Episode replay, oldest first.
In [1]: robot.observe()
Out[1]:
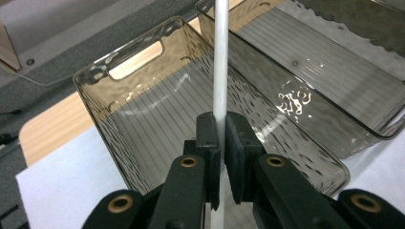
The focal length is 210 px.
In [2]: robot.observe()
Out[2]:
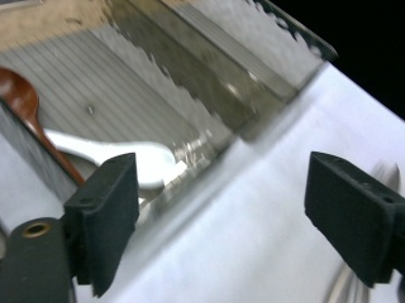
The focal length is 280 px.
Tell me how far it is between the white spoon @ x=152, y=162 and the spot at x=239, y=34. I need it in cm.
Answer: approx 27.4 cm
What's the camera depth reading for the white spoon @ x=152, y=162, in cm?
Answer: About 24.1 cm from the camera.
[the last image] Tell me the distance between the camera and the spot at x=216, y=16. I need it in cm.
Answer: Estimated at 42.3 cm.
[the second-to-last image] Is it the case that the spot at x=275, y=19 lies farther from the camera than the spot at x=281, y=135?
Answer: yes
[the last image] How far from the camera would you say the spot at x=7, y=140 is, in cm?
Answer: The camera is 23.0 cm from the spot at x=7, y=140.
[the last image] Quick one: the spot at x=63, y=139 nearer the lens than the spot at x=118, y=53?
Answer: yes
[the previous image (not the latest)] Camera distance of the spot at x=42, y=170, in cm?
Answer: Maybe 27.7 cm.
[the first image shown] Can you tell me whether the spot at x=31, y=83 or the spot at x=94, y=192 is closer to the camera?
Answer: Pretty sure it's the spot at x=94, y=192.
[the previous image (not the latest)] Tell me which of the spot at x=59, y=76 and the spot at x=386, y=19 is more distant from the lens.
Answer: The spot at x=59, y=76, I'd say.
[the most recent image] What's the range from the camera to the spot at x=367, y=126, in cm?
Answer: 41.3 cm from the camera.
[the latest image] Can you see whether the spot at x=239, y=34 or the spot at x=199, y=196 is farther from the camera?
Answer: I think the spot at x=239, y=34.
